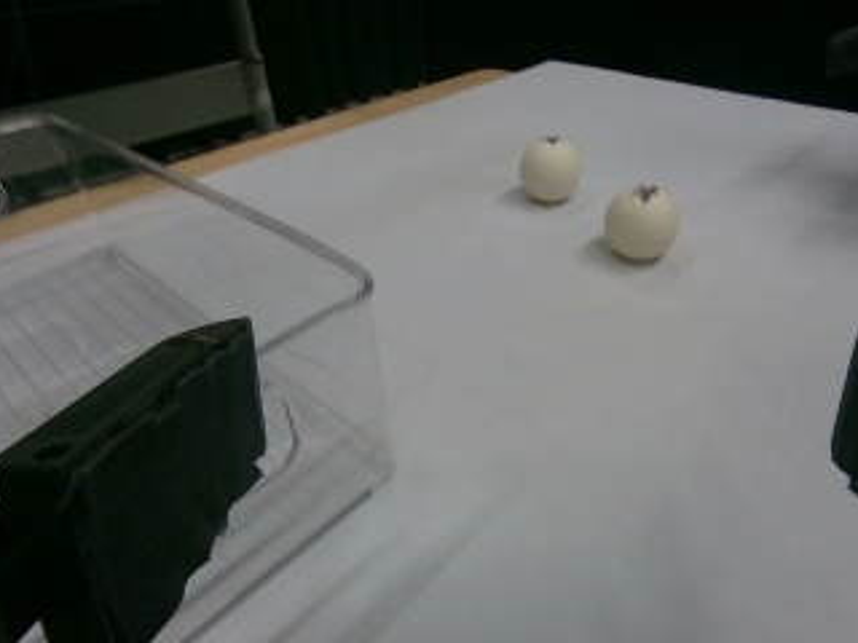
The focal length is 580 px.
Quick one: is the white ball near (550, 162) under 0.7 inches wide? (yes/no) No
